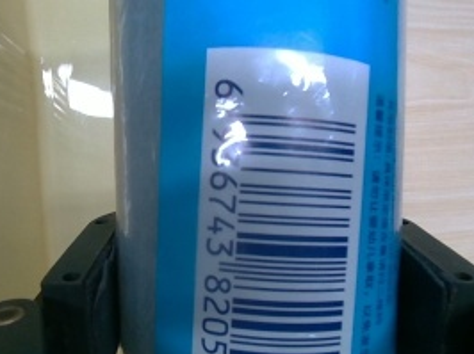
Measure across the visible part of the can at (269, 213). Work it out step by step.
Physical size ≈ 5.3 cm
Edges: (118, 213), (398, 213)
Size in pixels = 398 - 118 = 280 px
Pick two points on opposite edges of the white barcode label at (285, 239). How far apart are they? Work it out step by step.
Physical size ≈ 2.7 cm
Edges: (199, 235), (357, 243)
Size in pixels = sqrt((357 - 199)^2 + (243 - 235)^2) = 158 px
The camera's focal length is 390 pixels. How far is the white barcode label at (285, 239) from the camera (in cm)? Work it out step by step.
Distance = focal length * physical size / size in pixels = 390 * 2.7 / 158 = 6.7 cm
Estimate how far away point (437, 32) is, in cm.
33.5
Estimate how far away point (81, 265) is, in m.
0.075
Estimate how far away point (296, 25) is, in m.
0.061
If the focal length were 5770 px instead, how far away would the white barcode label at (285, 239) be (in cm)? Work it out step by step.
Distance = focal length * physical size / size in pixels = 5770 * 2.7 / 158 = 98.6 cm
